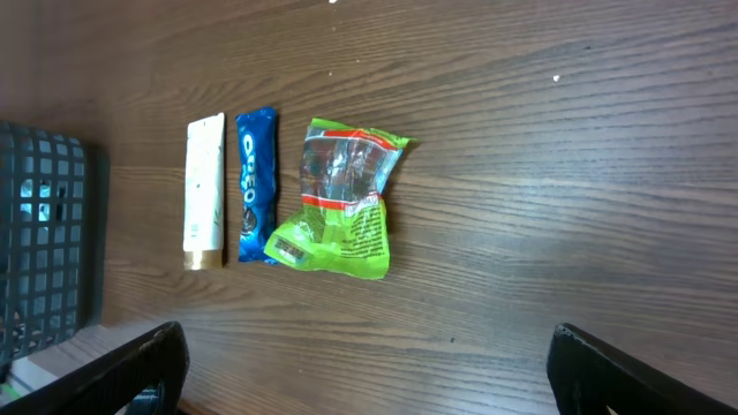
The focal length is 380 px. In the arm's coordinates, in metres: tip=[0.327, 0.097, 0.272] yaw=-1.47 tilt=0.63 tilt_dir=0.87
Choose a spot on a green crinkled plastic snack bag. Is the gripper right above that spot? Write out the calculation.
Green crinkled plastic snack bag: at (331, 236)
Going straight down, the gripper lands at: (504, 245)
Gap right in the picture ≈ -0.163 m
Gap up in the picture ≈ 0.005 m
Picture right, in the arm's axes = (cos(yaw), sin(yaw)) = (cos(-1.47), sin(-1.47)) = (0.101, -0.995)
Picture up, in the arm's axes = (-sin(yaw), cos(yaw)) = (0.995, 0.101)
Move = gap right · picture right + gap up · picture up = -0.163 · (0.101, -0.995) + 0.005 · (0.995, 0.101) = (-0.011, 0.163) m
New position = tip + move = (0.327, 0.097) + (-0.011, 0.163) = (0.316, 0.260) m
Distance to move = √((-0.011)² + 0.163²) = 0.163 m
Lined up (within 0.02 m)? 0.163 ≥ 0.02, so no
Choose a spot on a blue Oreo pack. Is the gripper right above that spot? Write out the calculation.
Blue Oreo pack: at (255, 122)
Going straight down, the gripper lands at: (504, 245)
Gap right in the picture ≈ -0.289 m
Gap up in the picture ≈ 0.141 m
Picture right, in the arm's axes = (cos(yaw), sin(yaw)) = (cos(-1.47), sin(-1.47)) = (0.101, -0.995)
Picture up, in the arm's axes = (-sin(yaw), cos(yaw)) = (0.995, 0.101)
Move = gap right · picture right + gap up · picture up = -0.289 · (0.101, -0.995) + 0.141 · (0.995, 0.101) = (0.111, 0.302) m
New position = tip + move = (0.327, 0.097) + (0.111, 0.302) = (0.438, 0.399) m
Distance to move = √(0.111² + 0.302²) = 0.322 m
Lined up (within 0.02 m)? 0.322 ≥ 0.02, so no
